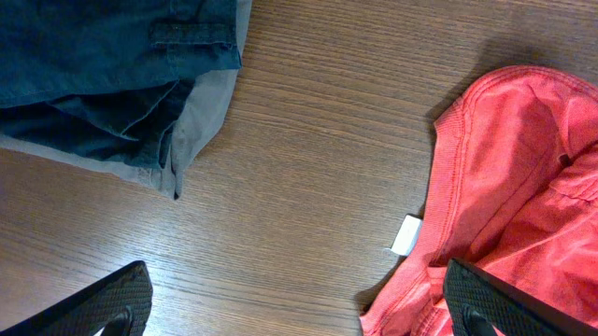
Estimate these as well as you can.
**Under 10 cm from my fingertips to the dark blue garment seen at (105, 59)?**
Nope.

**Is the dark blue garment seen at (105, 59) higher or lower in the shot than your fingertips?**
Higher.

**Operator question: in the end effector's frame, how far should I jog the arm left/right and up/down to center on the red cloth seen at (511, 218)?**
Right: 157 mm / down: 59 mm.

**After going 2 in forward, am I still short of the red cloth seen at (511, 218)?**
Yep.

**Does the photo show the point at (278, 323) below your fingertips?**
Yep.

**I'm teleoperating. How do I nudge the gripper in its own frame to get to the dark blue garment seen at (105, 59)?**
Left: 110 mm / up: 53 mm / forward: 109 mm.

